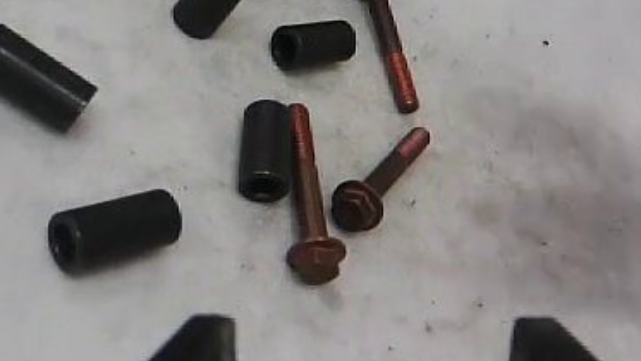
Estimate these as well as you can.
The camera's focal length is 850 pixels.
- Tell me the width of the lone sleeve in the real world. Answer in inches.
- Close to 0.7 inches.
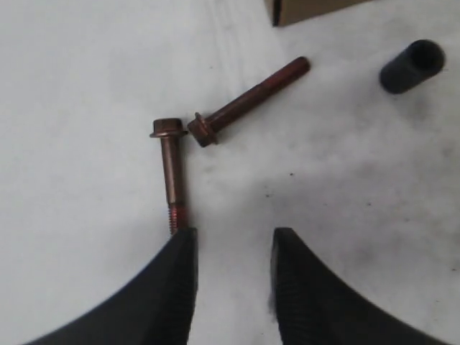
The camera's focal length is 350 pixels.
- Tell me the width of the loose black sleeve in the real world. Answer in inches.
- Close to 0.7 inches.
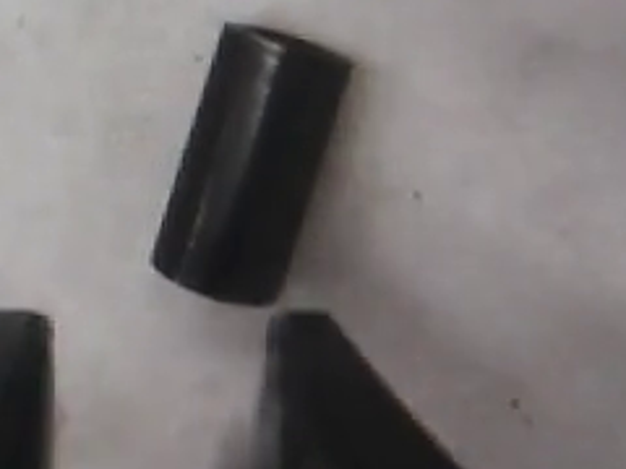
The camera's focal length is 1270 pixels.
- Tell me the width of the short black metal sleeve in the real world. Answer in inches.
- Close to 0.7 inches.
